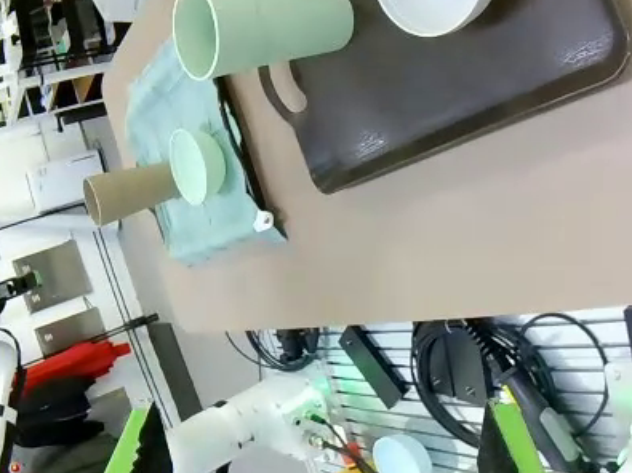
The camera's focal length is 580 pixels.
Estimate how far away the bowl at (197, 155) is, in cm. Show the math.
Real size ≈ 10.8 cm
Edge pixels: (197, 131), (197, 205)
Apparent size = 205 − 131 = 74 px
Depth = focal length × real size / apparent size = 580 × 10.8 / 74 = 84.6 cm
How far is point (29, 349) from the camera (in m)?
3.79
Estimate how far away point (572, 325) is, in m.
0.63
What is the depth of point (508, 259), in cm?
50.0
